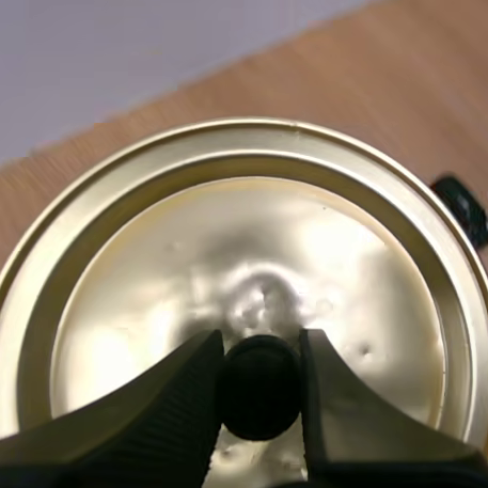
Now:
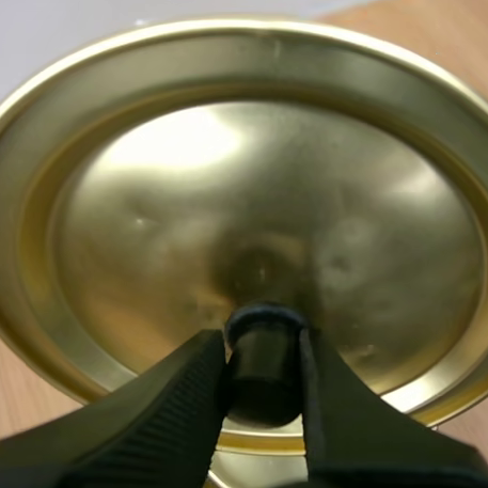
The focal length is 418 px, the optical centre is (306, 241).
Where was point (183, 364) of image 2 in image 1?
on the gripper
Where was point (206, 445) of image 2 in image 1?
on the gripper
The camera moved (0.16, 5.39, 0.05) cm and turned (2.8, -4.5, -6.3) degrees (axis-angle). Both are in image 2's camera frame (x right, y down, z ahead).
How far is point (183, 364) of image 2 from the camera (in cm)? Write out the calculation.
Match in image 1: it moves with the camera, so can't triangulate
Depth by eye ~ 9.5 cm
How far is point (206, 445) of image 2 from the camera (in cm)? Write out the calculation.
Match in image 1: it moves with the camera, so can't triangulate
Depth by eye ~ 10.4 cm
